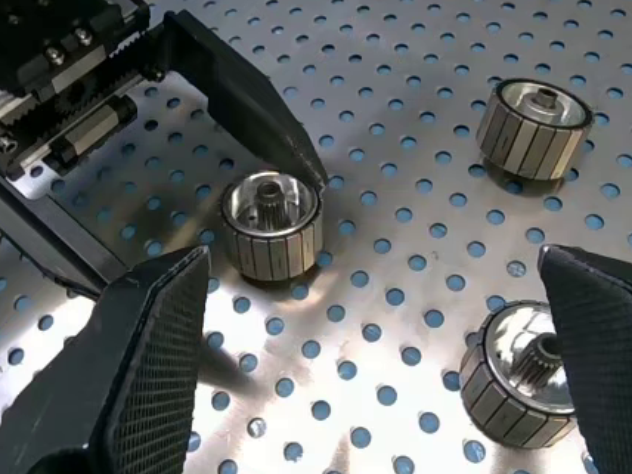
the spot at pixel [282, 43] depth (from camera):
28.4 cm
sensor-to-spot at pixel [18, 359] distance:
22.0 cm
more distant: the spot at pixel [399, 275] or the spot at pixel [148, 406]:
the spot at pixel [399, 275]
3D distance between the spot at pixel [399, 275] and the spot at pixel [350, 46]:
12.3 cm
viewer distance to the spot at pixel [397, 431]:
18.9 cm
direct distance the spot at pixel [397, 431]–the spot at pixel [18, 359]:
14.2 cm
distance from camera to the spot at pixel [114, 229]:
24.1 cm
